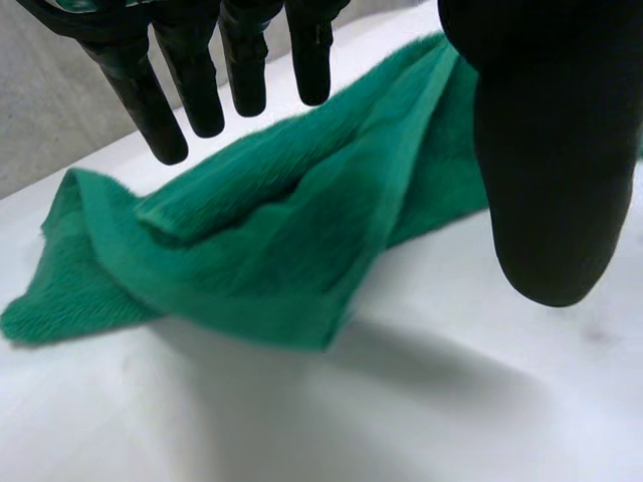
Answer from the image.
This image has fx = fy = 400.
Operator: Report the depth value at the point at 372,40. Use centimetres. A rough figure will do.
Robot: Somewhere near 62 centimetres.
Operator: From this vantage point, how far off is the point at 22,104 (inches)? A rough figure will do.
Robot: 21 inches or so.
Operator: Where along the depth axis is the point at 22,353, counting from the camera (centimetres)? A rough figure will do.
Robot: 22 centimetres.
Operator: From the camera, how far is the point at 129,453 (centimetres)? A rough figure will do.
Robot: Looks like 17 centimetres.
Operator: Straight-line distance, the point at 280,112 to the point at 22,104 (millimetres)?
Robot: I get 381 millimetres.
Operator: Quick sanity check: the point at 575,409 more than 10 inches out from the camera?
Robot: Nope
